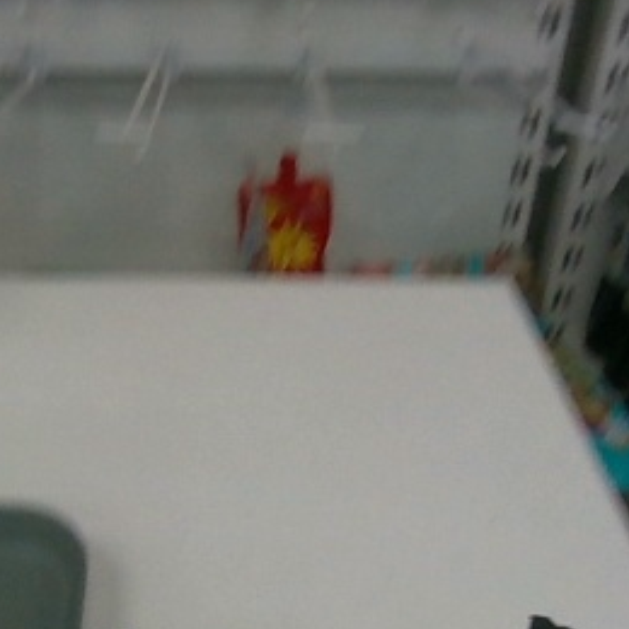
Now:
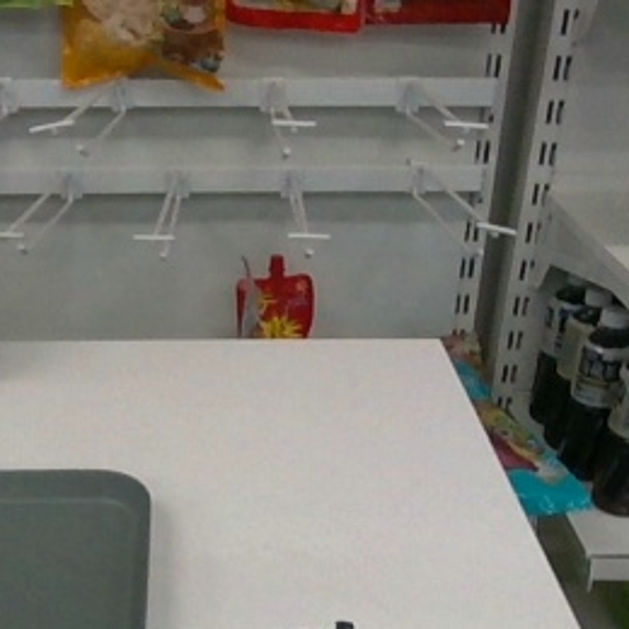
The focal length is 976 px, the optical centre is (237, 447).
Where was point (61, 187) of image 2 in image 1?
[20, 61]
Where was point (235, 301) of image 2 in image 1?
[237, 210]
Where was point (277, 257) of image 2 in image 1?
[288, 157]
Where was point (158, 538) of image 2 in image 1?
[100, 615]
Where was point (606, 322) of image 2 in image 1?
out of view
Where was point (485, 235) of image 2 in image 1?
[546, 130]
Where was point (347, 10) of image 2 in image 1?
out of view
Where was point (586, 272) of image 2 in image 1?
out of view
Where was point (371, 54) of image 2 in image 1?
out of view
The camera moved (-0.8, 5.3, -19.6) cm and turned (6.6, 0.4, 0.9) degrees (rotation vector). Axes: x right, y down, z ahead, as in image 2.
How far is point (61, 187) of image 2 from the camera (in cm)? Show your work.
In image 1: (20, 61)
Lens distortion: small
Without the rotation = (20, 61) rotated by (-6.6, -0.4, -0.9) degrees = (16, 189)
Shift in x = 16 − 61 = -45 px
Pixels from centre = 16 − 237 = -221 px
Depth = (focal length × move right − pixels from centre × move ahead) / shift = (976 × (-0.8) − (-221) × (-19.6)) / (-45) = (-780.8 − 4331.6) / (-45) = -5112.4 / (-45) = 113.6 cm
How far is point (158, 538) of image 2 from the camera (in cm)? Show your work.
In image 1: (100, 615)
Lens distortion: small
Without the rotation = (100, 615) rotated by (-6.6, -0.4, -0.9) degrees = (93, 736)
Shift in y = 736 − 538 = 198 px
Pixels from centre = 736 − 447 = 289 px
Depth = (focal length × move down − pixels from centre × move ahead) / shift = (976 × 5.3 − 289 × (-19.6)) / 198 = (5172.8 − (-5664.4)) / 198 = 10837.2 / 198 = 54.7 cm
